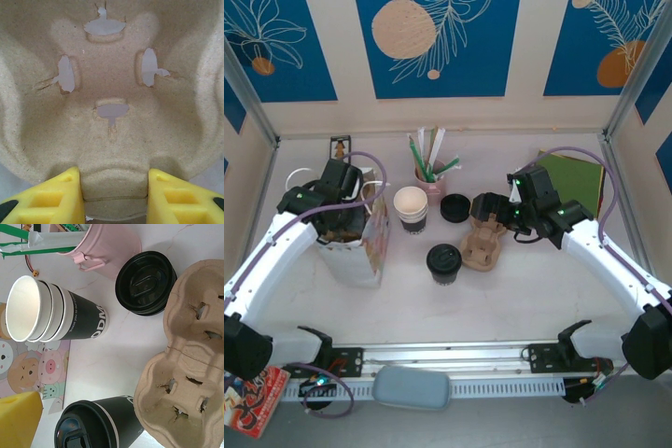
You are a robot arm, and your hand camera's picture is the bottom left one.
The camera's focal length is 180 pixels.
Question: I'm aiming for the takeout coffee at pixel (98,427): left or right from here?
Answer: For the takeout coffee at pixel (98,427), it's left.

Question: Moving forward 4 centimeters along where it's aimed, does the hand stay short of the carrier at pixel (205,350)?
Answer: Yes.

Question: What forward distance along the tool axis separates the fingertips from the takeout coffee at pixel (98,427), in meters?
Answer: Something like 0.061 meters.

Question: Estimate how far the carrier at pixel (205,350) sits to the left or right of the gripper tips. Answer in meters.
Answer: 0.077 meters right, more or less.

